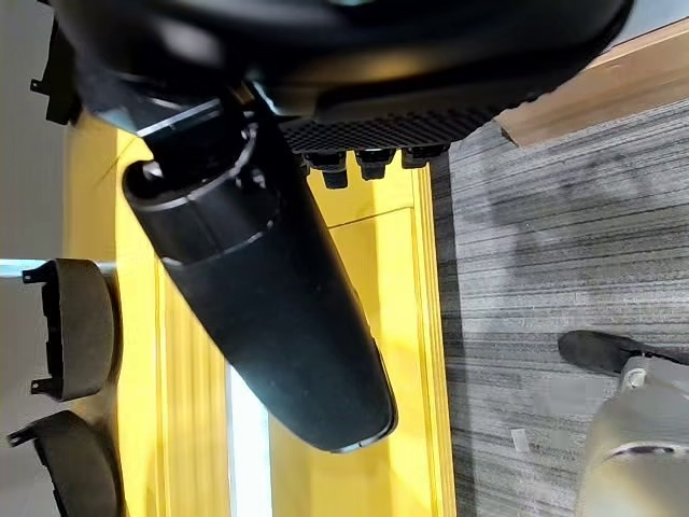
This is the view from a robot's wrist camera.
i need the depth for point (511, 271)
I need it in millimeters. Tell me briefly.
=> Point (511, 271) lies at roughly 617 millimeters from the camera.
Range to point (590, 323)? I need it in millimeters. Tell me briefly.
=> The distance between the lens and point (590, 323) is 539 millimeters.
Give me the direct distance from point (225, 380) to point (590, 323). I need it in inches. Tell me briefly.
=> A straight line from point (225, 380) to point (590, 323) would be 22.4 inches long.
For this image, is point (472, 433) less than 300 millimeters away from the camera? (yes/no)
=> no
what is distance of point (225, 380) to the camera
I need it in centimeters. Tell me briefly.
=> Point (225, 380) lies at roughly 29.9 centimeters from the camera.
